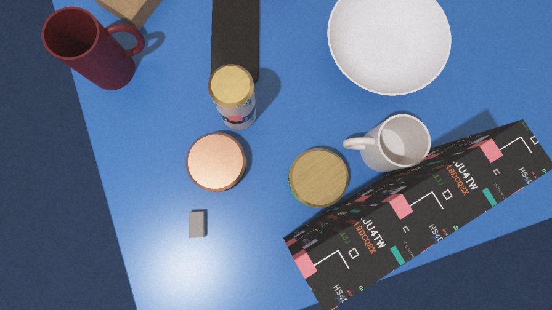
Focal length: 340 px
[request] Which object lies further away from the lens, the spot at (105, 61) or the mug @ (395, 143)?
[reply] The mug @ (395, 143).
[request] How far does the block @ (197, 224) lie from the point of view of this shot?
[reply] 48.7 centimeters.
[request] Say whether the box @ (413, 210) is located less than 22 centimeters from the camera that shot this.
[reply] No.
